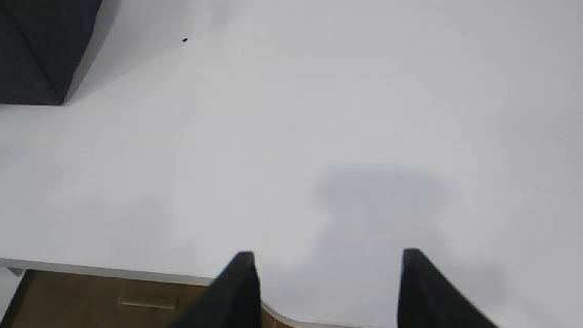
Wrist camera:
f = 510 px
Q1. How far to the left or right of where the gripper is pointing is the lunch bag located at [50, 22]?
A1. Left by 8.8 in.

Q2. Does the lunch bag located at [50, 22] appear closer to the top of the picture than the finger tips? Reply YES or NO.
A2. YES.

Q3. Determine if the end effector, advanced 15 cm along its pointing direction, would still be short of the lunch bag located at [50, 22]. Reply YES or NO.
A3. YES.

